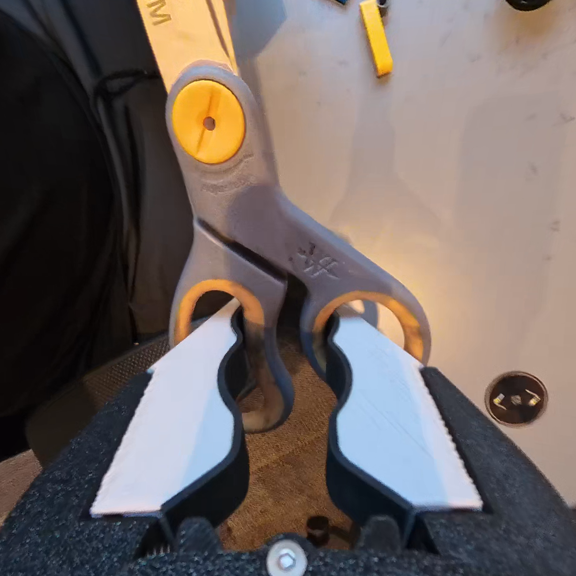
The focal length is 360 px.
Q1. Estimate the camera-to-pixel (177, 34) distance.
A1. 9.8 cm

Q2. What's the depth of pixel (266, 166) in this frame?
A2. 10.3 cm

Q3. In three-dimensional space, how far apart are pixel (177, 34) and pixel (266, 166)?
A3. 3.7 cm

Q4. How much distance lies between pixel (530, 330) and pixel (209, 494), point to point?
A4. 21.8 cm

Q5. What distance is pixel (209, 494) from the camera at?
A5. 6.2 cm

